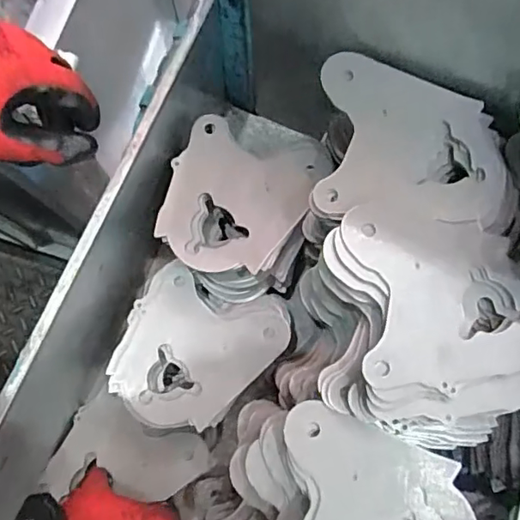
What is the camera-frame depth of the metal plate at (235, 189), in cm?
47.9
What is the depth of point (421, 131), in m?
0.42
